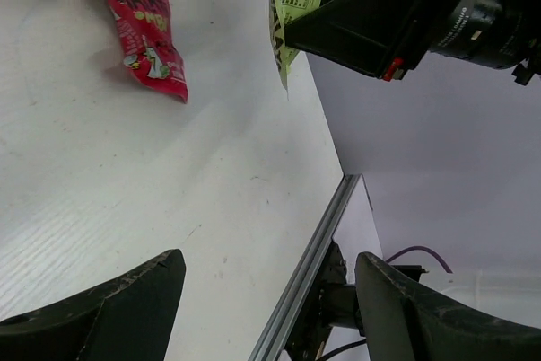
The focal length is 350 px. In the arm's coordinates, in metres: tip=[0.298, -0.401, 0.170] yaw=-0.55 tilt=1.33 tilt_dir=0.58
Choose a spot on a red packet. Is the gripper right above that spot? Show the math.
Red packet: pixel (152, 58)
Where the gripper would land: (72, 266)
Gap right in the image ≈ 0.028 m
Gap up in the image ≈ 0.154 m
Image right, in the arm's axes = (cos(yaw), sin(yaw)) = (cos(-0.55), sin(-0.55)) = (0.853, -0.523)
Image up, in the arm's axes = (-sin(yaw), cos(yaw)) = (0.523, 0.853)
Move = gap right × image right + gap up × image up = 0.028 × (0.853, -0.523) + 0.154 × (0.523, 0.853) = (0.104, 0.117) m
Goal = tip + move = (0.298, -0.401) + (0.104, 0.117) = (0.402, -0.284) m
Length of the move = √(0.104² + 0.117²) = 0.157 m
Lined up (within 0.02 m)? 0.157 ≥ 0.02, so no
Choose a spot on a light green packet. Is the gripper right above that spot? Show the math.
Light green packet: pixel (290, 13)
Where the gripper would land: (72, 266)
Gap right in the image ≈ 0.062 m
Gap up in the image ≈ 0.175 m
Image right, in the arm's axes = (cos(yaw), sin(yaw)) = (cos(-0.55), sin(-0.55)) = (0.853, -0.523)
Image up, in the arm's axes = (-sin(yaw), cos(yaw)) = (0.523, 0.853)
Move = gap right × image right + gap up × image up = 0.062 × (0.853, -0.523) + 0.175 × (0.523, 0.853) = (0.144, 0.117) m
Goal = tip + move = (0.298, -0.401) + (0.144, 0.117) = (0.442, -0.284) m
Length of the move = √(0.144² + 0.117²) = 0.186 m
Lined up (within 0.02 m)? 0.186 ≥ 0.02, so no
